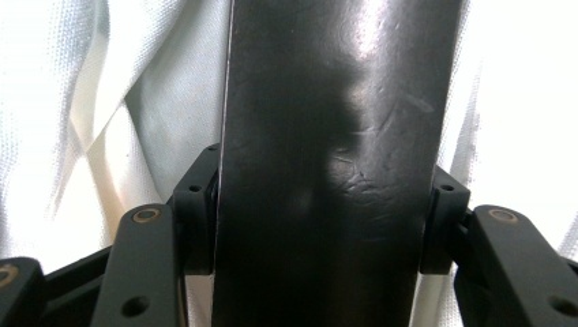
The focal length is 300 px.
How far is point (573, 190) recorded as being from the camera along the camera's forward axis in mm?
89

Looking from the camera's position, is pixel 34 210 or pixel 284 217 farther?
pixel 34 210

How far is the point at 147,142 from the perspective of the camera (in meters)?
0.132

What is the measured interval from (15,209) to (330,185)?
90mm

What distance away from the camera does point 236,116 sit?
61 mm

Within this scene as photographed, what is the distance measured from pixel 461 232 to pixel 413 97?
0.107 feet

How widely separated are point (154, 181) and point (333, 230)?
98 millimetres

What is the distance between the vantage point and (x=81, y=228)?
9.9 centimetres

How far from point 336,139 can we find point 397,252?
0.029 metres

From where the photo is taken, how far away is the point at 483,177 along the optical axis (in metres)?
0.091

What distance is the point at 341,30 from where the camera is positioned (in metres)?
0.059

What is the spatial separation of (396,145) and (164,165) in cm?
10.5

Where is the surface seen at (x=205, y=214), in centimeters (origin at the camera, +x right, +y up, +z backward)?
(-1.9, -1.2, -6.7)

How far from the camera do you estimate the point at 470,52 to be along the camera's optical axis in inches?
3.69

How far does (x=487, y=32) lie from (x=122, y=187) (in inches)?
5.36

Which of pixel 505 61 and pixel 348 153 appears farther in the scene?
pixel 505 61

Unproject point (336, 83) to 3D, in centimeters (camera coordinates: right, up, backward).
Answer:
(0.9, 1.6, -6.0)

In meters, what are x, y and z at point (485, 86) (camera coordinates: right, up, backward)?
(0.062, 0.024, -0.092)

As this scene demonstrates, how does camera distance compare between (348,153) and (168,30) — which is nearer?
(348,153)

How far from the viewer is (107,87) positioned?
0.330 feet

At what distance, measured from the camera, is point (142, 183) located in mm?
111
